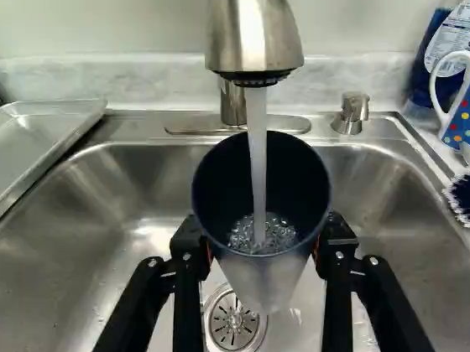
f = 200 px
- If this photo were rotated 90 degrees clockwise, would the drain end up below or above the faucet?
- above
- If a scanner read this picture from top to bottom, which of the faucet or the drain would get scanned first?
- the faucet
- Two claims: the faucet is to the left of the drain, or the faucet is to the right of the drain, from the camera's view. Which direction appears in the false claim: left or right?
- left
